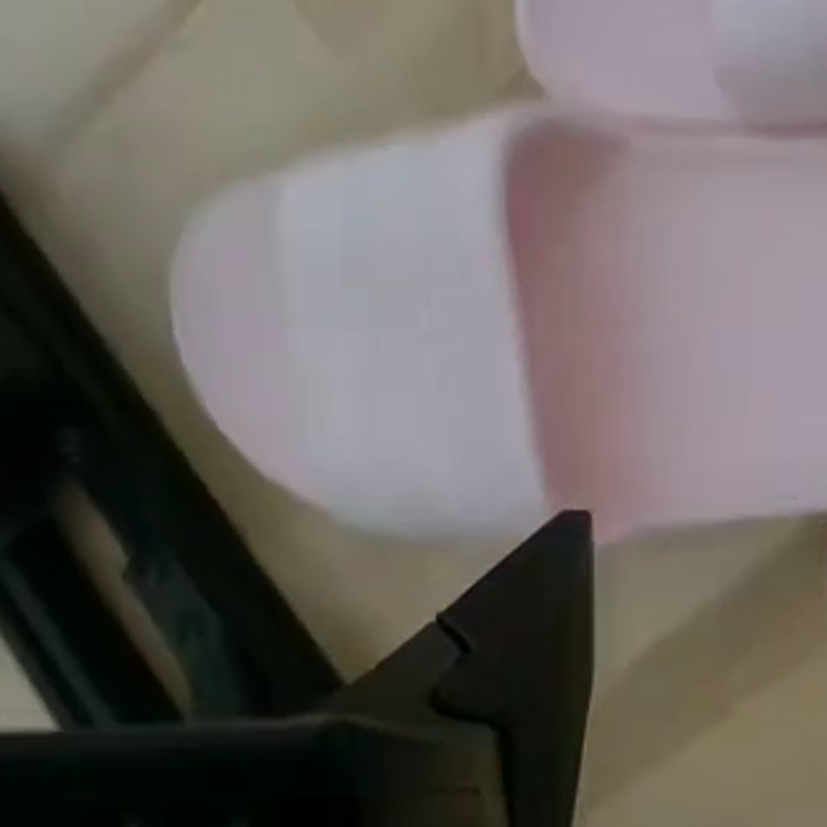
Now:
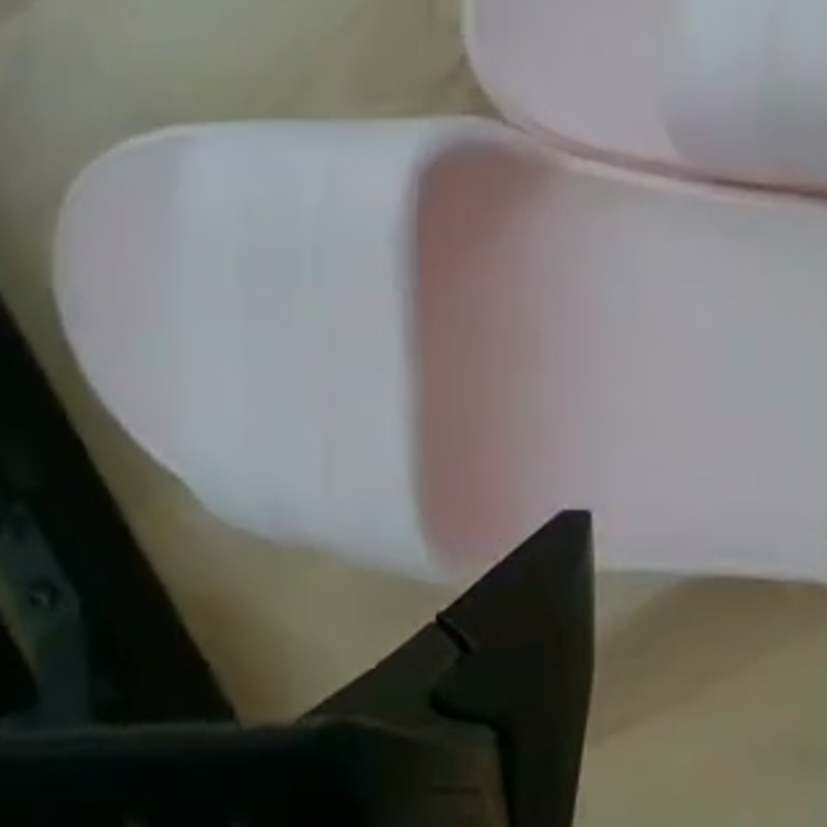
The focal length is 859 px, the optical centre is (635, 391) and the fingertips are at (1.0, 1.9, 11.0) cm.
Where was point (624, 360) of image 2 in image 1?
[713, 319]
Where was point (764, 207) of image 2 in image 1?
out of view
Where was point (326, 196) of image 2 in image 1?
[417, 202]
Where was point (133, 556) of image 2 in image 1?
[264, 585]
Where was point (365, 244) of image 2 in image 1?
[461, 239]
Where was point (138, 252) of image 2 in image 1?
[247, 283]
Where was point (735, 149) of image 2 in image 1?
[791, 96]
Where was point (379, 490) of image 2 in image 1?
[505, 469]
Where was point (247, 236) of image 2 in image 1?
[346, 245]
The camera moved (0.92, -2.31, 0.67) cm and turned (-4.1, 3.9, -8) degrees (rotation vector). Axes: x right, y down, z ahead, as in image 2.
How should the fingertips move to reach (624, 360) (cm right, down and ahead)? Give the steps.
Same point in image 1: (713, 319)
Lens distortion: small
With the camera's turn undone = (713, 319) rotated by (4.1, -3.9, 8) degrees = (668, 265)
Parallax in y = 265 - 360 = -95 px
Pixels from centre = 265 - 391 = -126 px
Depth = (focal length · move down - pixels from centre · move ahead) / parallax = (859 · (-2.31) - (-126) · 0.67) / (-95) = (-1984.29 - (-84.42)) / (-95) = -1899.87 / (-95) = 20.0 cm
Right of the camera = (x - centre x) · depth / focal length = (624 - 635) · 20.0 / 859 = -0.3 cm
Down from the camera = (y - centre y) · depth / focal length = (360 - 391) · 20.0 / 859 = -0.7 cm
From the fingertips = (right, down, depth) - fingertips = (-0.3, -0.7, 20.0) - (1.0, 1.9, 11.0) = (-1.3, -2.6, 9.0) cm
If I closed now, would that point be between the fingertips? no
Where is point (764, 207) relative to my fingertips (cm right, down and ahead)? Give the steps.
Same point in image 1: out of view, so can't triangulate
Depth ≈ 20.1 cm
Right of the camera = (x - centre x) · depth / focal length = (764 - 635) · 20.1 / 859 = 3.0 cm
Down from the camera = (y - centre y) · depth / focal length = (207 - 391) · 20.1 / 859 = -4.3 cm
From the fingertips = (right, down, depth) - fingertips = (3.0, -4.3, 20.1) - (1.0, 1.9, 11.0) = (2.0, -6.2, 9.1) cm
If I closed now, would that point be between the fingertips? no
